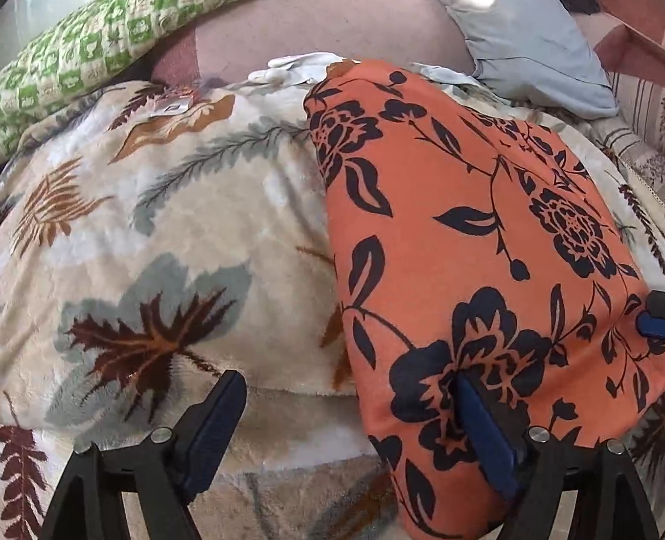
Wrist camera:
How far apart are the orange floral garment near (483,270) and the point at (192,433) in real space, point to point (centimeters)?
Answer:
About 11.6 centimeters.
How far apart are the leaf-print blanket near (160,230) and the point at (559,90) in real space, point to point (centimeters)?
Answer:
About 53.1 centimeters.
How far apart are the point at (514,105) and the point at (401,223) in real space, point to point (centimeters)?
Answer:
About 43.2 centimeters.
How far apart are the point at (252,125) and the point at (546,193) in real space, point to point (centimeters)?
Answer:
About 25.9 centimeters.
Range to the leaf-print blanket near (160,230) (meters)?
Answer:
About 0.186 meters.
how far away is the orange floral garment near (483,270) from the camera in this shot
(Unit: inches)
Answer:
About 4.2 inches.
